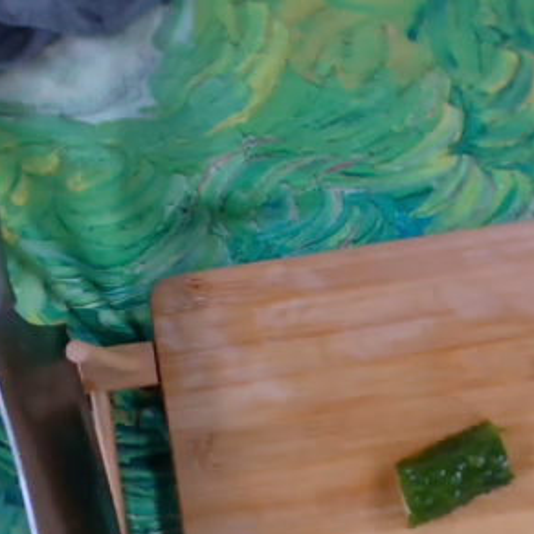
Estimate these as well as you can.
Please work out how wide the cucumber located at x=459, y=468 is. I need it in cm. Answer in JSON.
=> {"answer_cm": 3.1}
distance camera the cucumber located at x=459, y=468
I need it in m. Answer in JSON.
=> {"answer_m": 0.395}
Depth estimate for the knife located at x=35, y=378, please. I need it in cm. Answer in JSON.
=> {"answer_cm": 36.4}
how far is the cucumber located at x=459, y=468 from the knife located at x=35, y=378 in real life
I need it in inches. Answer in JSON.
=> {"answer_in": 7.9}
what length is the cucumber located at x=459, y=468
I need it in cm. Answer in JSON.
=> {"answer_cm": 5.3}
